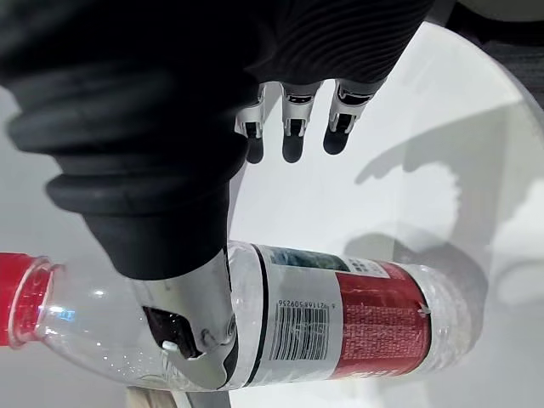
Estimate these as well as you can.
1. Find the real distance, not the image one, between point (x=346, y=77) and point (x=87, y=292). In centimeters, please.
Roughly 11.9 cm
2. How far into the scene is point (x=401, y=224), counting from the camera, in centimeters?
Roughly 20.6 cm
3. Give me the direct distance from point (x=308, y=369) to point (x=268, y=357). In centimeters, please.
Roughly 2.2 cm
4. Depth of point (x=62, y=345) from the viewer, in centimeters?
Roughly 9.6 cm
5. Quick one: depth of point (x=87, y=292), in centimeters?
Roughly 9.8 cm
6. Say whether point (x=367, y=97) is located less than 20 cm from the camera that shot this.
Yes
